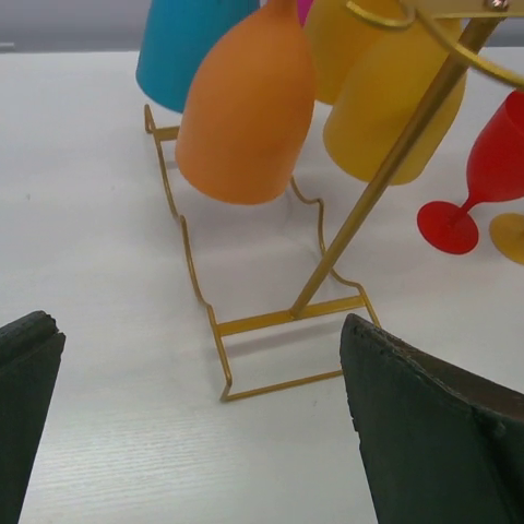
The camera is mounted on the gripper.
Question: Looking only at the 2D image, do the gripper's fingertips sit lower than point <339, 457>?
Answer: No.

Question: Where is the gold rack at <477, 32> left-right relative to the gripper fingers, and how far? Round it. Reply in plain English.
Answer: For the fingers to line up with the gold rack at <477, 32>, the hand should shift 11 cm right.

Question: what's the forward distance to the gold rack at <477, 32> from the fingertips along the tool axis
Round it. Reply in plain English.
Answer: Along the tool axis, the gold rack at <477, 32> sits beyond the tool tip by 11 cm.

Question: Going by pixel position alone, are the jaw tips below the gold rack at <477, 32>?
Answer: Yes.

